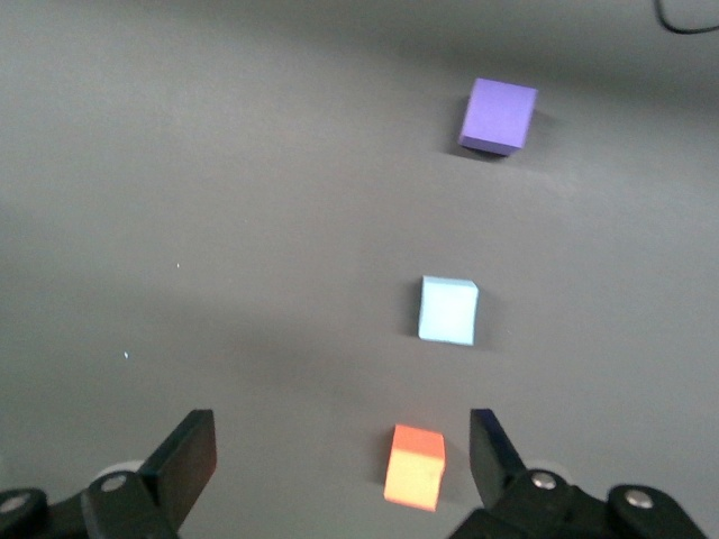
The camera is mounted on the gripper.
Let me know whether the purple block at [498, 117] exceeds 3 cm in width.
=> yes
